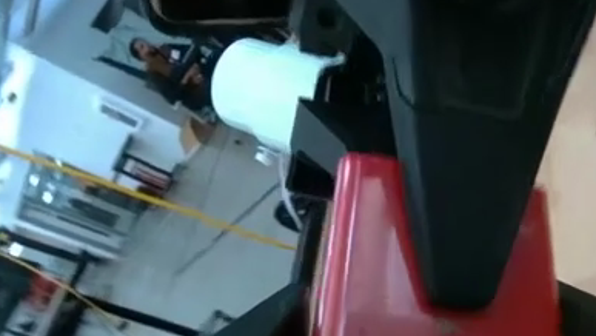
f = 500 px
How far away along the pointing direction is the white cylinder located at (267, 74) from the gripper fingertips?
0.360 metres.
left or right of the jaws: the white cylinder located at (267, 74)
Left.
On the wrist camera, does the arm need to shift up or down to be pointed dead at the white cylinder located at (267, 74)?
Up.
